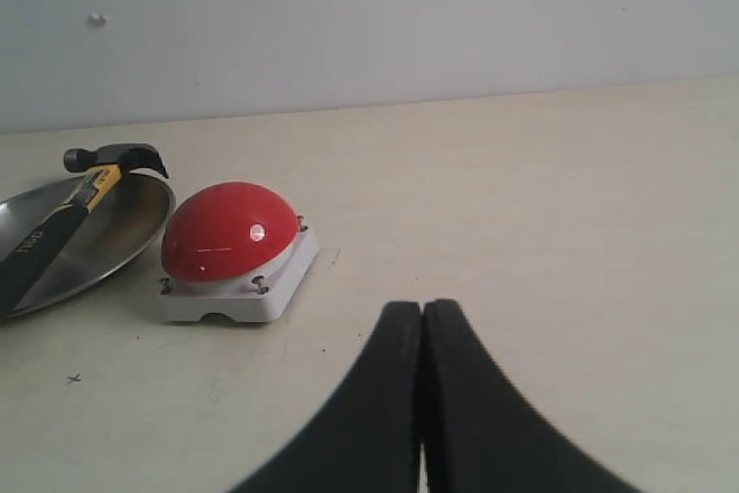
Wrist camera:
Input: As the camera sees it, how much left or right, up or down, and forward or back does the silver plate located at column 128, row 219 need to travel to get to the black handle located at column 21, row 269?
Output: left by 1.2 inches, down by 1.1 inches and back by 4.0 inches
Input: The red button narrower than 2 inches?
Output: no
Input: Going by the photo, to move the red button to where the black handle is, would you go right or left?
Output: left
